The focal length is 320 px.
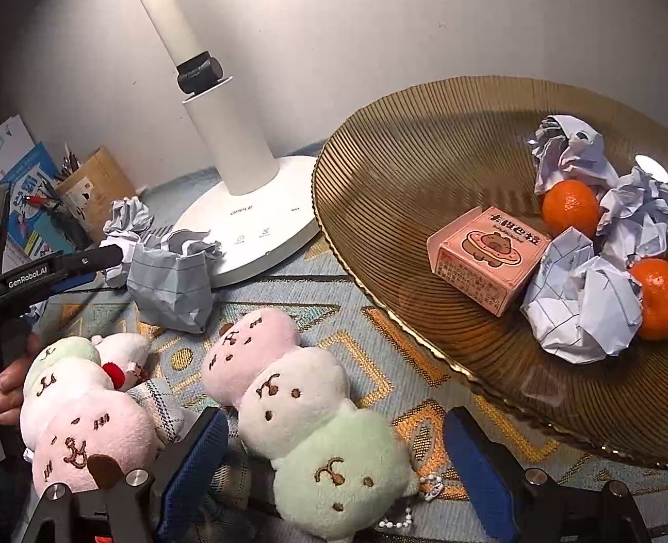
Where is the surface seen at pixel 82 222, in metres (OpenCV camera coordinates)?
(-0.342, -0.085, 0.335)

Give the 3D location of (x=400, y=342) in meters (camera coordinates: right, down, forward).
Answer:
(0.032, 0.034, 0.148)

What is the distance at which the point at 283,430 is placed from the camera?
0.339ft

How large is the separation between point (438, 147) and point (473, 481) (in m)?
0.202

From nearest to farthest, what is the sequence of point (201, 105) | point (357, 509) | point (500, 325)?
point (357, 509) < point (500, 325) < point (201, 105)

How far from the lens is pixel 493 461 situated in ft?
0.226

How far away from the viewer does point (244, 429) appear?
111 millimetres

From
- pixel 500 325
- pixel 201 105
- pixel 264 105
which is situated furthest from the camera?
pixel 264 105

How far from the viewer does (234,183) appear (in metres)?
0.264

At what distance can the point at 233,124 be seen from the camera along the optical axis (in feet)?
0.746

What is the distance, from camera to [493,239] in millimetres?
140

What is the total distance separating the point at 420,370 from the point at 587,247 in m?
0.106

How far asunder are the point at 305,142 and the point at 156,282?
0.686ft

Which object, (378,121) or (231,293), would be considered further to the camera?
(231,293)

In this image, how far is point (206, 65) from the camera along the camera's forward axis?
7.64 inches

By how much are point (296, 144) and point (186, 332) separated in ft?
0.703

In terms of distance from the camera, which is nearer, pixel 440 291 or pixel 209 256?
pixel 440 291

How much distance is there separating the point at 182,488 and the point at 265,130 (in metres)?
0.317

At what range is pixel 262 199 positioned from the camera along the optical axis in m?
0.250

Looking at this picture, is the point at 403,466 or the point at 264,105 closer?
the point at 403,466

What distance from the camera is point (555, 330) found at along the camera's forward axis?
4.19 inches

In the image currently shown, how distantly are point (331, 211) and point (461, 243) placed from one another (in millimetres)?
61

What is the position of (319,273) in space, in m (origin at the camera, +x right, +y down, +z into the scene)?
(-0.009, 0.001, 0.196)
